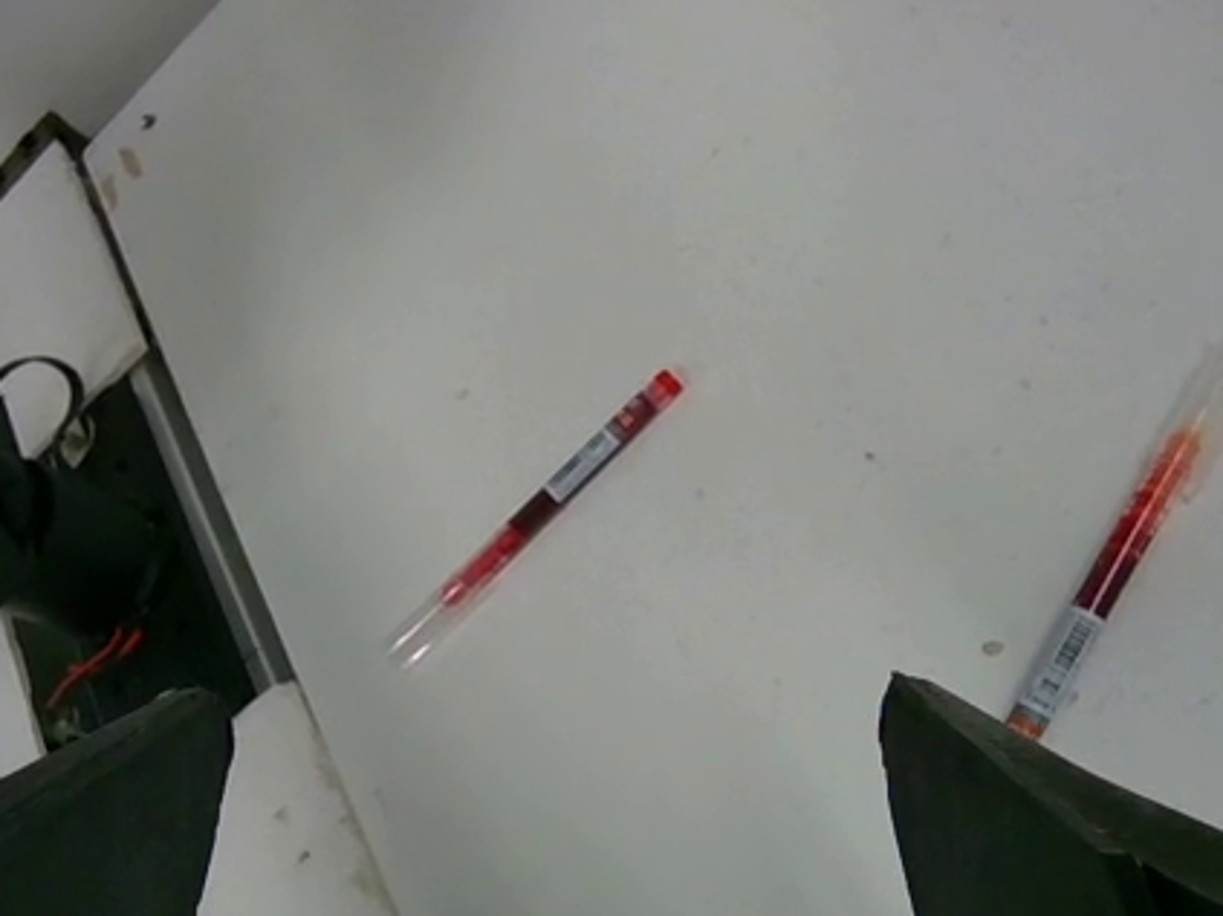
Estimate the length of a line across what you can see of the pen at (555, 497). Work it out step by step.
True size ≈ 14.3 cm
Opposite edges: (395, 657), (678, 375)
Size in the image = √((678 - 395)² + (657 - 375)²) = 400 px
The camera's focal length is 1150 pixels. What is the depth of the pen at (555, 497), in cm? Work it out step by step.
Distance from the camera = focal length × true size / size in the image = 1150 × 14.3 / 400 = 41.1 cm
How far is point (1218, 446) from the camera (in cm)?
29.9
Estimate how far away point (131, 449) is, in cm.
52.5
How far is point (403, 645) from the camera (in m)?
0.416
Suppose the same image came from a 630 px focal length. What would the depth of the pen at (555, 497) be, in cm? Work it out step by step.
Distance from the camera = focal length × true size / size in the image = 630 × 14.3 / 400 = 22.5 cm
